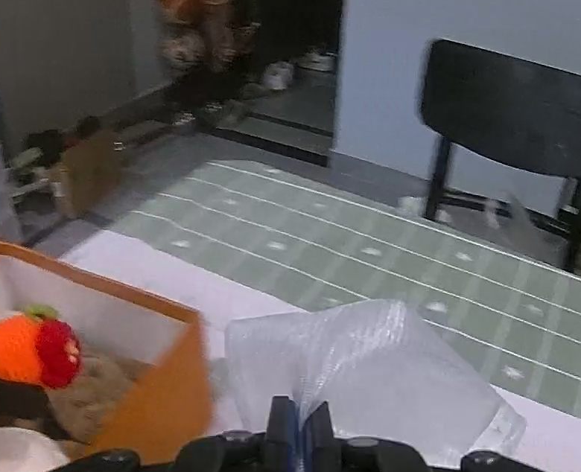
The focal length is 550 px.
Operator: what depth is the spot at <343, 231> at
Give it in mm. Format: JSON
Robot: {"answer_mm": 646}
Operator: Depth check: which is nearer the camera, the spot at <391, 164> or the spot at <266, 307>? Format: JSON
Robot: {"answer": "spot at <266, 307>"}
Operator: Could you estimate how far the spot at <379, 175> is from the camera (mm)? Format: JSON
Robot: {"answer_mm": 2232}
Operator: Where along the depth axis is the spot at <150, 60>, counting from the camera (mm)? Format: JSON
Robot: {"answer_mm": 2796}
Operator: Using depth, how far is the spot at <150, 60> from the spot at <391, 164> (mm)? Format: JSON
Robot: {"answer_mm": 1440}
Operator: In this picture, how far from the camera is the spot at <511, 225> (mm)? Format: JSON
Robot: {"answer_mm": 796}
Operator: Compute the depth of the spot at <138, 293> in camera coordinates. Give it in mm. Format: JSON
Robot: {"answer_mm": 379}
